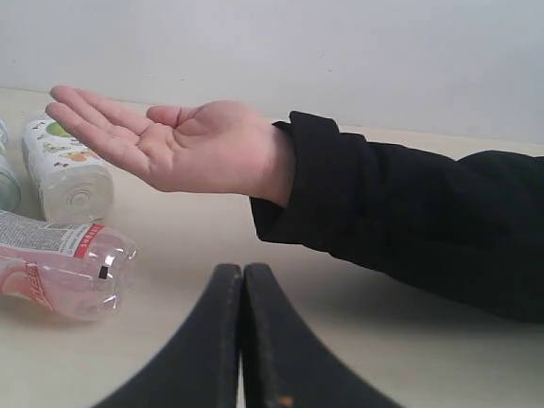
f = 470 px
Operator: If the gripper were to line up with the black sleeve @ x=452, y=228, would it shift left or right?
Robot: Pretty sure it's right.
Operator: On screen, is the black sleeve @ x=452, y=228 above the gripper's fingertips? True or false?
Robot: True.
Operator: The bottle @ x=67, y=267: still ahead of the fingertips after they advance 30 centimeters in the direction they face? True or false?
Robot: False.
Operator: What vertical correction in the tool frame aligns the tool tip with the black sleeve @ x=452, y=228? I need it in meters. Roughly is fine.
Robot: It's 0.06 meters down in the gripper's frame.
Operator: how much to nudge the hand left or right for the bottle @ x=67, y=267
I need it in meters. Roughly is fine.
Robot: From here, 0.10 meters to the left.
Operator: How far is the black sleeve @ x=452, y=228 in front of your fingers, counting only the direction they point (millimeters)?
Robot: It's 146 millimeters.
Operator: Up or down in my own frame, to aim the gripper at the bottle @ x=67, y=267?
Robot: The gripper should go down.
